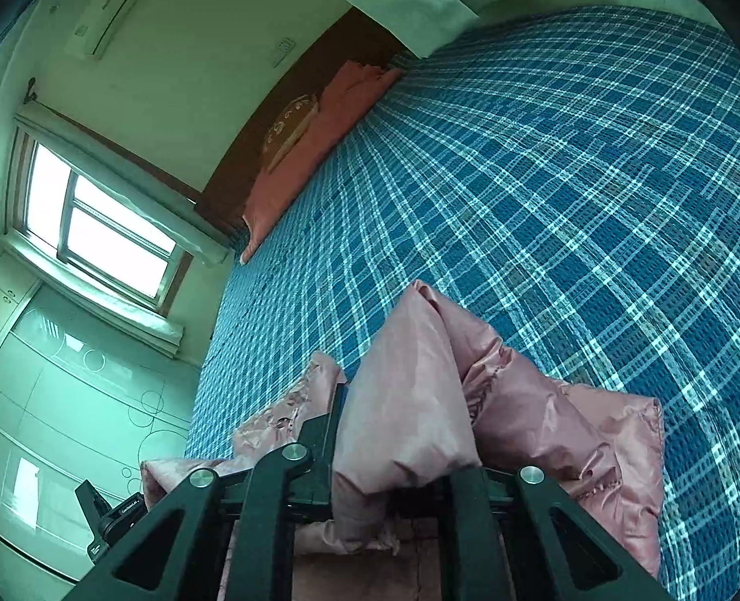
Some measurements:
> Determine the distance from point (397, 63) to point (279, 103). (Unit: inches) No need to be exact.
26 inches
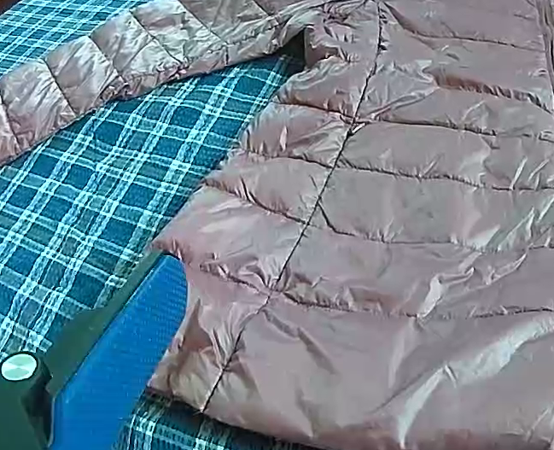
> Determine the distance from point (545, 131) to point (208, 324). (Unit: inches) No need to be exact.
10 inches
